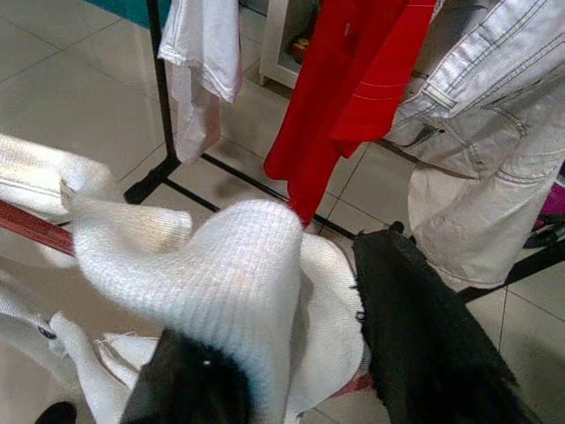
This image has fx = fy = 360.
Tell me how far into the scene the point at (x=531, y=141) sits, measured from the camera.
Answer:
about 397 millimeters
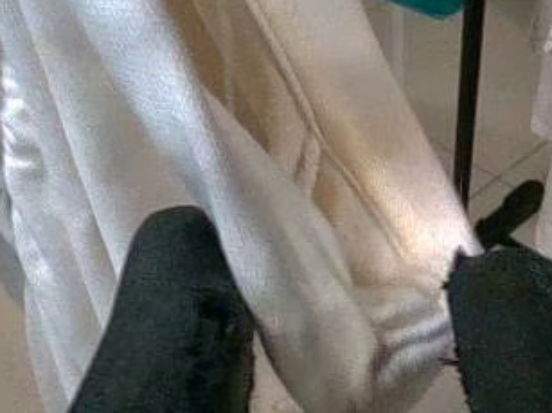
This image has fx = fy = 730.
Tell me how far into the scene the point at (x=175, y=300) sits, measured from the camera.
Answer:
about 70 millimeters
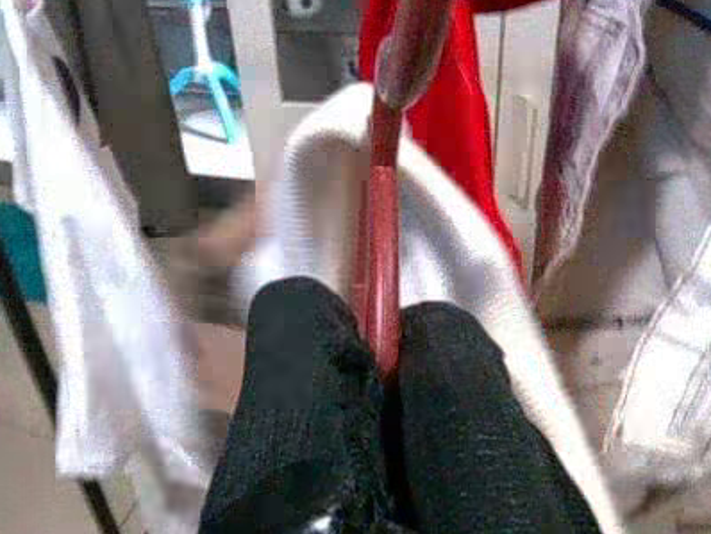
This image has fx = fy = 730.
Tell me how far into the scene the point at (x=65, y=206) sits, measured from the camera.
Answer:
about 386 millimeters
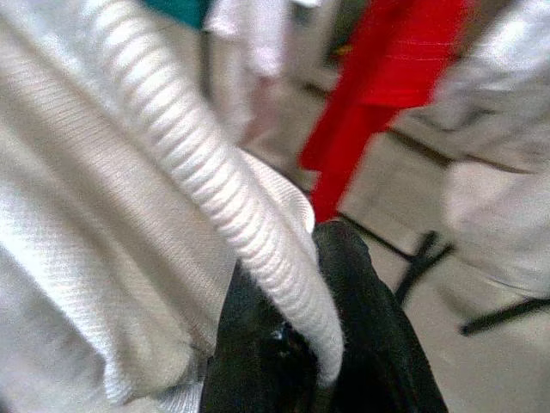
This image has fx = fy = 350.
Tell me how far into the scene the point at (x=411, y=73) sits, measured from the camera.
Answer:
about 368 millimeters
